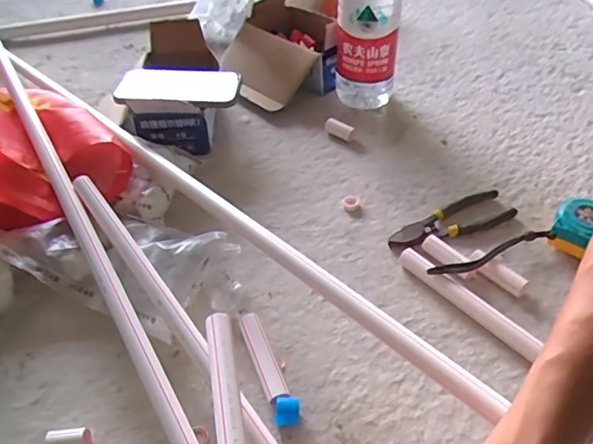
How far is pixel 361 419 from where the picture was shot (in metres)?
0.480

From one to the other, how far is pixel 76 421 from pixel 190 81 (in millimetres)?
476

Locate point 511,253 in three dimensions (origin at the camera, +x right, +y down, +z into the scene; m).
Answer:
(0.240, 0.035, 0.606)

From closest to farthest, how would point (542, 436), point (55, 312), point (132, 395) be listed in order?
point (542, 436) < point (132, 395) < point (55, 312)

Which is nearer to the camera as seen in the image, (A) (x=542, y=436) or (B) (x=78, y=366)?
(A) (x=542, y=436)

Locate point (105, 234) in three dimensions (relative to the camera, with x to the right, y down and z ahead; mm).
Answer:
(-206, 14, 592)

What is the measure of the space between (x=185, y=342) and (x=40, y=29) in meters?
0.790

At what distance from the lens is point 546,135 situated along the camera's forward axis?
2.509 feet

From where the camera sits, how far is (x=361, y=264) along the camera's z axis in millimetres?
610

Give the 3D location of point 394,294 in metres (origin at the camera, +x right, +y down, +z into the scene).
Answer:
(0.104, 0.077, 0.574)

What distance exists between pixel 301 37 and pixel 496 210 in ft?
1.506

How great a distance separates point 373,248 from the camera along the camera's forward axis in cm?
62.6

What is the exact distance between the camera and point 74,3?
3.808ft

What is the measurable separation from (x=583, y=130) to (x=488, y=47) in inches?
10.25

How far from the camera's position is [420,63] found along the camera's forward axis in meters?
0.924

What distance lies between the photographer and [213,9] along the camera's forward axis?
922 mm

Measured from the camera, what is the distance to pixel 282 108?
0.810 m

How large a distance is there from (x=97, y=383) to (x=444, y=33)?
0.842 m

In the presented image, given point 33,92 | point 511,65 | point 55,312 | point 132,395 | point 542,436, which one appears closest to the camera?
point 542,436

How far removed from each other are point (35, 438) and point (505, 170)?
0.611 meters

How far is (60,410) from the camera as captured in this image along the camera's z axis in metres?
0.503

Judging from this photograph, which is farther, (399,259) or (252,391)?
(399,259)
